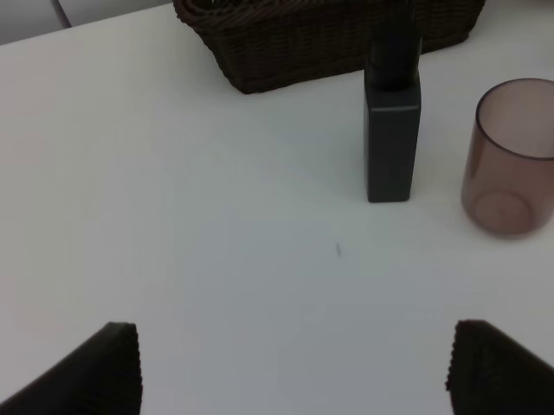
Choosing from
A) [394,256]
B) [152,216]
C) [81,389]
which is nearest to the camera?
[81,389]

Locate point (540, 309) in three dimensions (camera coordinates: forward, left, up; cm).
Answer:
(36.0, -17.9, -7.2)

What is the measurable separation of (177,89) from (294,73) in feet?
0.393

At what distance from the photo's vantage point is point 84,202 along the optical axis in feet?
1.505

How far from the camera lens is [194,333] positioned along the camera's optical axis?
0.379 m

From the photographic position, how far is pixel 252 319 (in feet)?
1.246

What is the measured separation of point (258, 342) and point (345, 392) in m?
0.068

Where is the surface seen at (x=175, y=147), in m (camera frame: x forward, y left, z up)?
(0.486, 0.093, 0.053)

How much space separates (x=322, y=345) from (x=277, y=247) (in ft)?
0.281

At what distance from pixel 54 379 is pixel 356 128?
417mm

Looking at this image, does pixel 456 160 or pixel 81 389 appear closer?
pixel 81 389

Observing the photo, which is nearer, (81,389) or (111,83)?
(81,389)

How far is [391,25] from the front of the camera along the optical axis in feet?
1.075

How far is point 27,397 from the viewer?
0.264 feet

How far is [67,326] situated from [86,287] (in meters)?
0.032

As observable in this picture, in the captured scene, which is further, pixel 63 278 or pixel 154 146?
pixel 154 146

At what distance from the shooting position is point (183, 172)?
0.467m

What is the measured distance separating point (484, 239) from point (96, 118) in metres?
0.370

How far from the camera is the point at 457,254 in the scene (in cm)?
39.2

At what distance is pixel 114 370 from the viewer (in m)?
0.098

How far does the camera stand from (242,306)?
38.7 centimetres

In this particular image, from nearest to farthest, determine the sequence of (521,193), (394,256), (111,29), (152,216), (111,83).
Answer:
(521,193) → (394,256) → (152,216) → (111,83) → (111,29)

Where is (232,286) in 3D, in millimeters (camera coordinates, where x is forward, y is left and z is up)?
(397, 33, -62)
